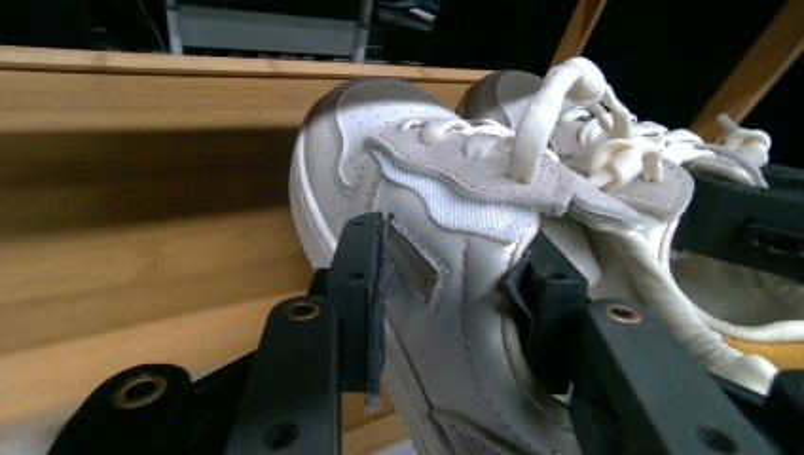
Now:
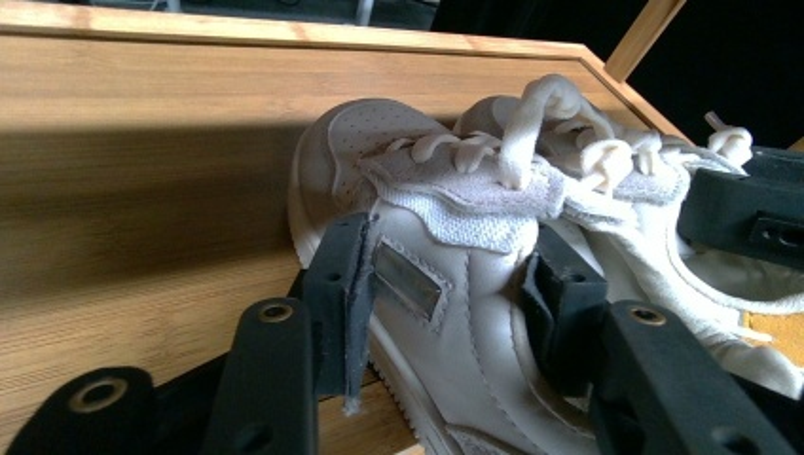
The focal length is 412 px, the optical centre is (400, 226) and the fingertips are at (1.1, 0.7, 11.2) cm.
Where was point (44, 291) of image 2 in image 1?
[63, 228]
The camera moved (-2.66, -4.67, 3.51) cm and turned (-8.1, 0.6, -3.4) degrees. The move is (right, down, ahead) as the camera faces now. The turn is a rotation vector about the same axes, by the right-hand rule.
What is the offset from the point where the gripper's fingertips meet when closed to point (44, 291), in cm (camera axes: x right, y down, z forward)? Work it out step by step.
In image 1: (63, 228)
Lens distortion: small
Without the rotation = (63, 228) rotated by (8.1, -0.6, 3.4) degrees = (54, 149)
Parallax in y = 149 − 291 = -142 px
Pixels from centre = 149 − 226 = -77 px
Depth = (focal length × move down − pixels from centre × move ahead) ÷ parallax = (412 × (-4.67) − (-77) × 3.51) ÷ (-142) = (-1924.04 − (-270.27)) ÷ (-142) = -1653.77 ÷ (-142) = 11.6 cm
Right of the camera = (x − centre x) × depth ÷ focal length = (44 − 400) × 11.6 ÷ 412 = -10.0 cm
Down from the camera = (y − centre y) × depth ÷ focal length = (291 − 226) × 11.6 ÷ 412 = 1.8 cm
Offset = (right, down, depth) − fingertips = (-10.0, 1.8, 11.6) − (1.1, 0.7, 11.2) = (-11.1, 1.1, 0.4) cm
Would closing now pinch that exact spot? no
